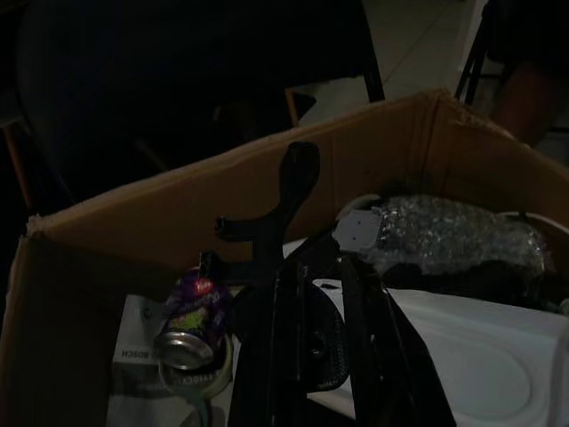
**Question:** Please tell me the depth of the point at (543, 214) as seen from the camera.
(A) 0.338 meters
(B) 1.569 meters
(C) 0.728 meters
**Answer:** (A)

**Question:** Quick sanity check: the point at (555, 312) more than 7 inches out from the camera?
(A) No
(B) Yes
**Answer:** (B)

